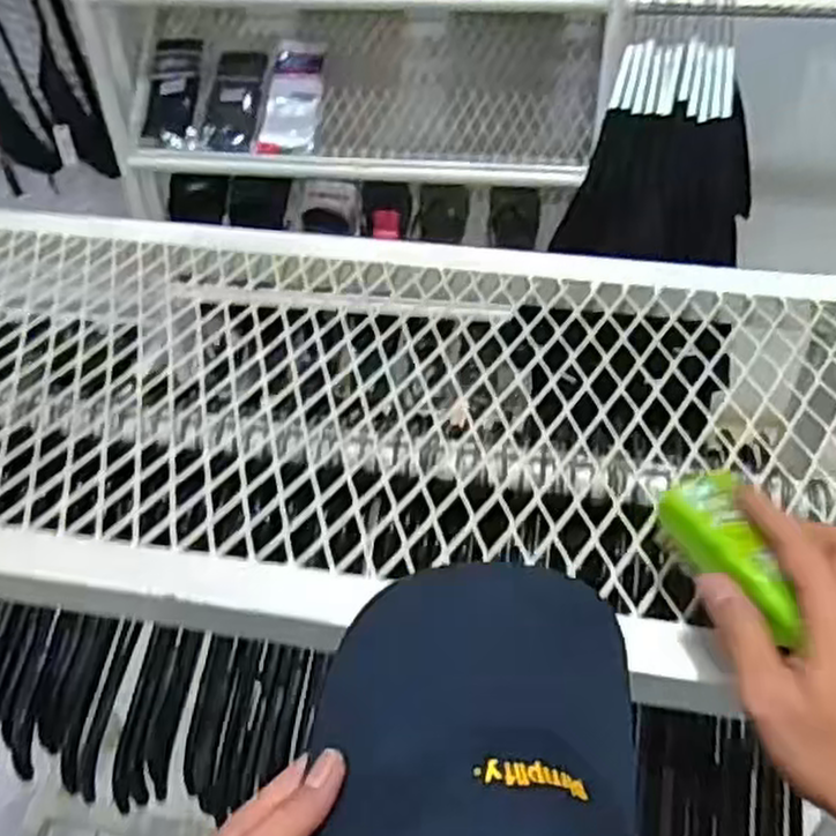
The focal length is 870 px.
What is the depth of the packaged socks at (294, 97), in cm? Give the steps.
Edges: (304, 42), (282, 154)
Real span ~ 19.8 cm
Apparent span = sqrt((304 - 282)**2 + (154 - 42)**2) = 114 px
Distance from the camera = focal length * real span / apparent span = 870 * 19.8 / 114 = 151.1 cm
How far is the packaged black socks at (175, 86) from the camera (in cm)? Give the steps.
Edges: (181, 38), (164, 147)
Real span ~ 19.6 cm
Apparent span = sqrt((181 - 164)**2 + (147 - 38)**2) = 110 px
Distance from the camera = focal length * real span / apparent span = 870 * 19.6 / 110 = 155.0 cm
